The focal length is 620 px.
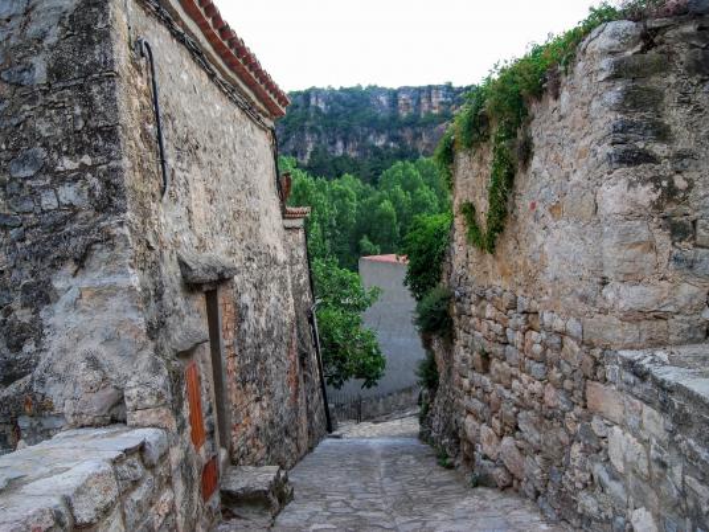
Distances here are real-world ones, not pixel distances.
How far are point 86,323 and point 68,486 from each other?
1296 mm

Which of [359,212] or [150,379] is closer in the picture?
[150,379]

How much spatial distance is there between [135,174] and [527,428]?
343cm

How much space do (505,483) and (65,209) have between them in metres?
4.08

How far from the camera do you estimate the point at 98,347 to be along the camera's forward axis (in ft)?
11.1

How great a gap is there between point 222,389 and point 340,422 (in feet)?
48.4

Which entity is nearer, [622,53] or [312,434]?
[622,53]

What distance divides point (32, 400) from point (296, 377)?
568cm

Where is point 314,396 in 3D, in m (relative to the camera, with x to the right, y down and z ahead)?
(-0.72, 2.32, 11.02)

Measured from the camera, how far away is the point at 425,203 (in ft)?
126

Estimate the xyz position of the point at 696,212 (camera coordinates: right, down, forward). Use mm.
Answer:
(1862, -292, 3402)

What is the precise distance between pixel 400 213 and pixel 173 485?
35026 millimetres

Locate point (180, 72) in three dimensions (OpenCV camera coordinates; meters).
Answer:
(-1.40, -1.56, 4.96)

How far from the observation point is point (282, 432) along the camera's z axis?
7.48m

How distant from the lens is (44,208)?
352 centimetres

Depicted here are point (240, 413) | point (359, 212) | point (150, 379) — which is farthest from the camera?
point (359, 212)

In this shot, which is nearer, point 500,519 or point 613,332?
point 613,332

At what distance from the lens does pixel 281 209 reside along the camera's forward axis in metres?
9.07

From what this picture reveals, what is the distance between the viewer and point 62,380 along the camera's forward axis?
3.39 meters

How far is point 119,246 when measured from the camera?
341 cm

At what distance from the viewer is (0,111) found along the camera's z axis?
3.60 meters

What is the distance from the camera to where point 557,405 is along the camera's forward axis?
428 cm

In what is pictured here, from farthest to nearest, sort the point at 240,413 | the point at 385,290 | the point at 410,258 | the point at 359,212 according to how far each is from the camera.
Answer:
1. the point at 359,212
2. the point at 385,290
3. the point at 410,258
4. the point at 240,413
